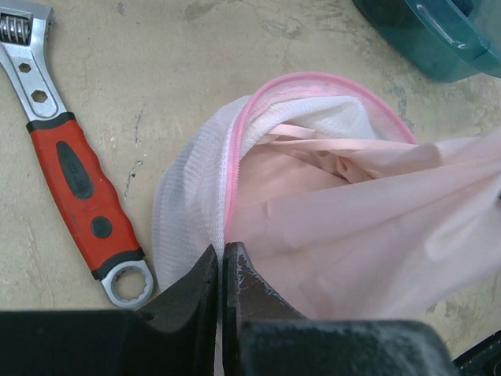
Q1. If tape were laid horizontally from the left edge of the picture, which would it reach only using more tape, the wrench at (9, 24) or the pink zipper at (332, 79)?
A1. the pink zipper

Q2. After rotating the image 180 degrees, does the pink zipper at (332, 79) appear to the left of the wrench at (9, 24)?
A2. yes

